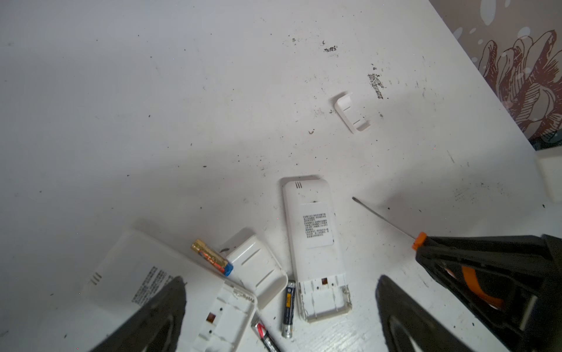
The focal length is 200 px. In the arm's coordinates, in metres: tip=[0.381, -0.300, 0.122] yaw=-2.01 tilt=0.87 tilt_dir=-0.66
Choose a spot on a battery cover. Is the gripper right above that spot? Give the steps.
Battery cover: pixel (255, 268)
Going straight down, the gripper lands at: (250, 270)
Error right in the picture ≈ 0.005 m
Error up in the picture ≈ 0.003 m
Picture right, in the arm's axes = (cos(yaw), sin(yaw)) = (cos(-2.01), sin(-2.01)) = (-0.425, -0.905)
Picture up, in the arm's axes = (-sin(yaw), cos(yaw)) = (0.905, -0.425)
Move = error right × picture right + error up × picture up = 0.005 × (-0.425, -0.905) + 0.003 × (0.905, -0.425) = (0.001, -0.006) m
Target = tip + move = (0.381, -0.300) + (0.001, -0.006) = (0.382, -0.306) m
Distance to move = √(0.001² + (-0.006)²) = 0.006 m
Lined up (within 0.02 m)? 0.006 < 0.02, so yes
